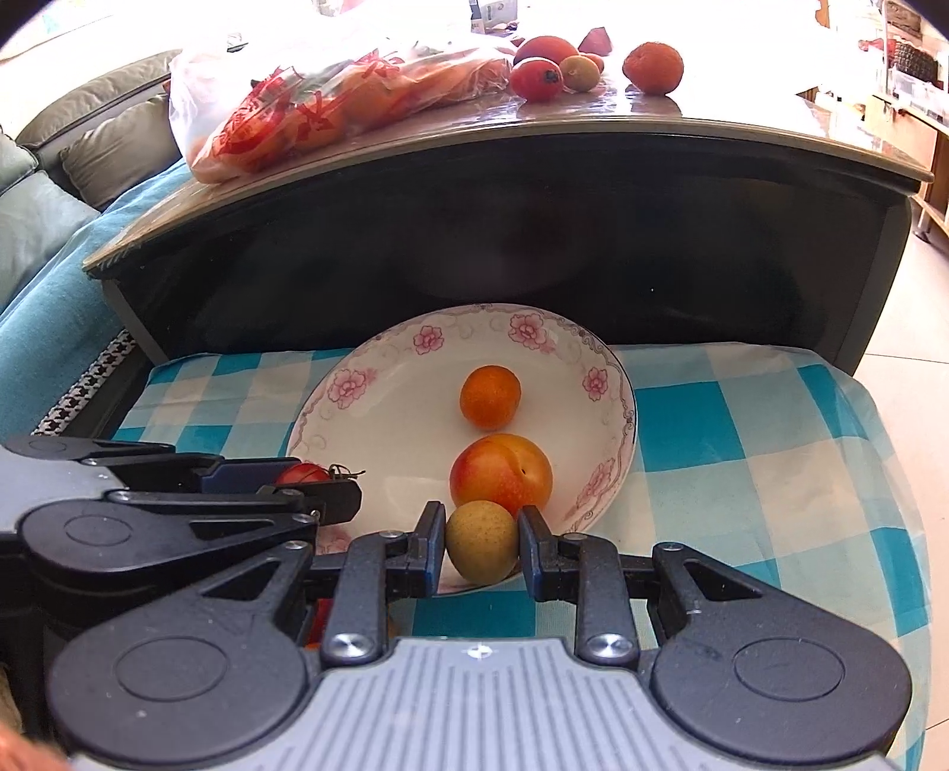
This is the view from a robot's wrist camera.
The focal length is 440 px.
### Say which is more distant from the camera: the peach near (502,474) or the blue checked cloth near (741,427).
The blue checked cloth is deeper.

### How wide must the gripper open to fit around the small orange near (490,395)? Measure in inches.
roughly 1.2 inches

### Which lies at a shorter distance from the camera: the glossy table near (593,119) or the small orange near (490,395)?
That would be the glossy table.

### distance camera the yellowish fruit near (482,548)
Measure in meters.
0.121 meters or so.

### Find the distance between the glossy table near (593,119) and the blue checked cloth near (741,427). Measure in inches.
approx 6.8 inches

